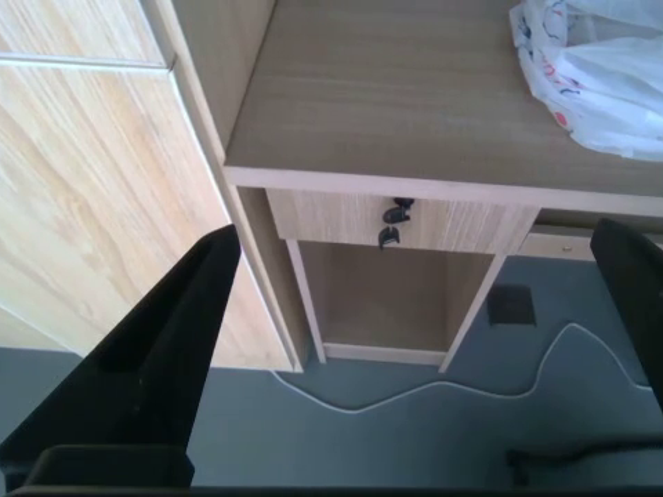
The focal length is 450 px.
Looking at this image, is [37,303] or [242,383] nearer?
[37,303]

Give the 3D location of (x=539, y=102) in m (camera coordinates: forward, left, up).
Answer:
(0.485, -0.229, 0.159)

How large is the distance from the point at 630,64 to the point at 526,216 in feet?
0.56

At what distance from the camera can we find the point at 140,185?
0.48 metres

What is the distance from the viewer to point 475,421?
0.99 meters

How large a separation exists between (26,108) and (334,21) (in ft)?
1.14

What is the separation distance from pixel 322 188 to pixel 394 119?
10.8 centimetres

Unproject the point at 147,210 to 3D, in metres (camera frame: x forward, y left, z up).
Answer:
(0.516, 0.195, 0.040)

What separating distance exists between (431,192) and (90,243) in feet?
1.37

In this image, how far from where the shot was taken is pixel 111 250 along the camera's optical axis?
59.7 cm

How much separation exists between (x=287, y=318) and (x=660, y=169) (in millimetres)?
583

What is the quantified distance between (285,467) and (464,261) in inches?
22.24

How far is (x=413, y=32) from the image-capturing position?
55.6 cm

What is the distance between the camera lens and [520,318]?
1111 millimetres

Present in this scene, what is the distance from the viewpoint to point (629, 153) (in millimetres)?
436

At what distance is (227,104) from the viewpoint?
0.46 metres

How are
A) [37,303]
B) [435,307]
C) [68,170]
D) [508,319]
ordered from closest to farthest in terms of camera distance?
1. [68,170]
2. [37,303]
3. [435,307]
4. [508,319]

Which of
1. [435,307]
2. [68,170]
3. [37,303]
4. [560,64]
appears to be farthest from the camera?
[435,307]

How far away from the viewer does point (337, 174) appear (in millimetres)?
441

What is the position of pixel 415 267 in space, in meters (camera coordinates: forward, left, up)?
(1.028, -0.195, -0.044)

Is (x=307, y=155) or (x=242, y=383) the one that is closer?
(x=307, y=155)

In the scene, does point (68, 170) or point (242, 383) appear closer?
point (68, 170)

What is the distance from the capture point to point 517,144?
45.5 cm
